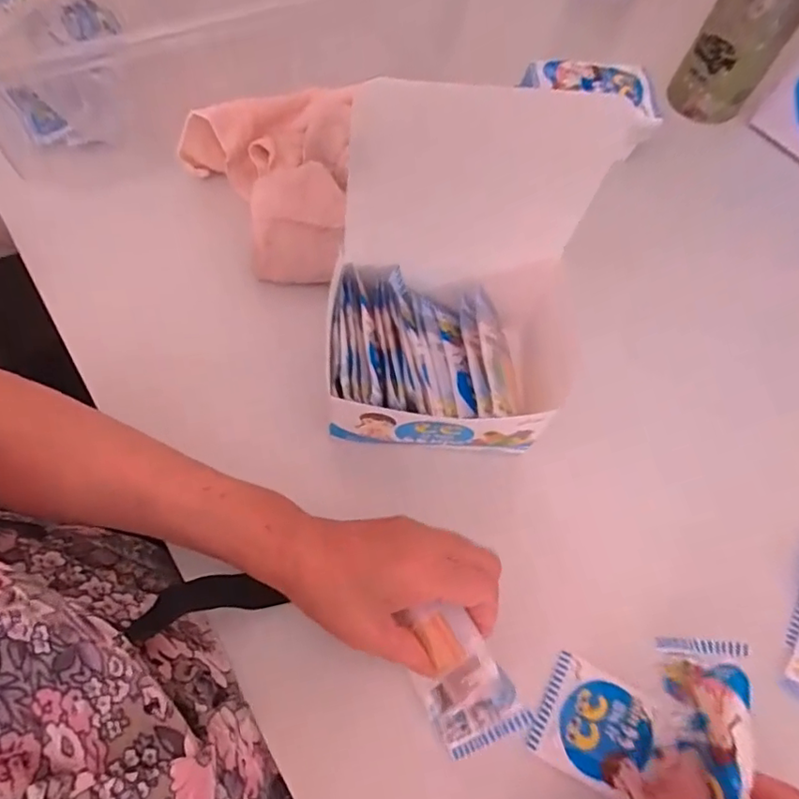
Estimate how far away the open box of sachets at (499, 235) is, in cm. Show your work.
Edges: (489, 86), (489, 450)
Physical size ≈ 21.6 cm
Size in the image = 450 − 86 = 364 px
Focal length ≈ 580 px
Depth = focal length × physical size ÷ size in the image = 580 × 21.6 ÷ 364 = 34.4 cm
